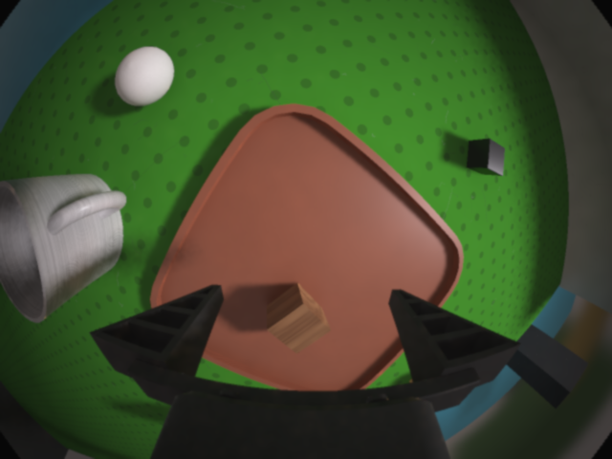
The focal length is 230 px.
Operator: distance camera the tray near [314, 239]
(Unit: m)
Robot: 0.164 metres
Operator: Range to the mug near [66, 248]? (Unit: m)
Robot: 0.077 metres
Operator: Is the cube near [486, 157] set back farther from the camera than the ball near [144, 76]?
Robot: yes
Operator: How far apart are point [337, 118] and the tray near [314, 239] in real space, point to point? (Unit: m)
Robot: 0.090 metres
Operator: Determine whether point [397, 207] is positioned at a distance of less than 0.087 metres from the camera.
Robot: no
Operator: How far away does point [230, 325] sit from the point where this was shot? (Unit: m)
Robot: 0.170 metres
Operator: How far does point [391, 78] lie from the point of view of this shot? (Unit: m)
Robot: 0.148 metres
